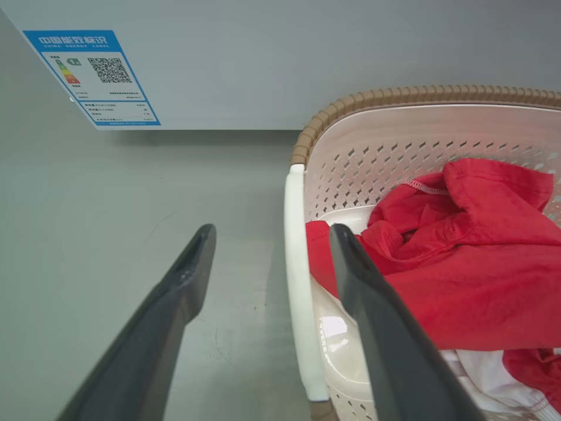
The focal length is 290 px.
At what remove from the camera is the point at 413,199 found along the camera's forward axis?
0.274 metres

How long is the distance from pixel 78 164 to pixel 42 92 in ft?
0.457

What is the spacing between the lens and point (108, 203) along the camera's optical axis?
1.057 ft

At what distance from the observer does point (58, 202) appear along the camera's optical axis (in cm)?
31.7

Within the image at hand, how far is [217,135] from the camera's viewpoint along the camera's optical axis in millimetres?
370

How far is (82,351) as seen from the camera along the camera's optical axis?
0.254 m

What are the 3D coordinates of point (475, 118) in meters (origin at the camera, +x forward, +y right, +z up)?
(0.213, 0.145, 0.068)

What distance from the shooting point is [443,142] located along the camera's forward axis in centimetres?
23.6

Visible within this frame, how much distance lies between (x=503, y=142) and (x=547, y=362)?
0.554ft

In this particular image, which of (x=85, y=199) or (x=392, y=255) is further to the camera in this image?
(x=85, y=199)

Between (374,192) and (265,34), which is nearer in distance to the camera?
(265,34)

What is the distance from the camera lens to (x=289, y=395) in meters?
0.254

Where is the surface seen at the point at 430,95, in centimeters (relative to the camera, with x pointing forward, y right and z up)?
(19.5, 10.1, 7.8)

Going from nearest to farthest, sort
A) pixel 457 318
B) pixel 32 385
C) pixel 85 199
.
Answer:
pixel 457 318 < pixel 32 385 < pixel 85 199

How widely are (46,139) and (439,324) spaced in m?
0.469

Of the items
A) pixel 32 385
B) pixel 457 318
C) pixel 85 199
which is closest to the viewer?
pixel 457 318

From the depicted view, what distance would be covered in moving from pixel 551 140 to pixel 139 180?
40.5cm

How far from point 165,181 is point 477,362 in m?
0.346

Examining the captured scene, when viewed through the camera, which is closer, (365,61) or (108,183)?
(365,61)

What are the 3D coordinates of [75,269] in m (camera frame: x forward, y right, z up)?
(0.288, -0.216, -0.062)

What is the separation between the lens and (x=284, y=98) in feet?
0.904

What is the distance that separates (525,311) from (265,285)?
0.213m

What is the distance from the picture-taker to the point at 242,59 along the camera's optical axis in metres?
0.237
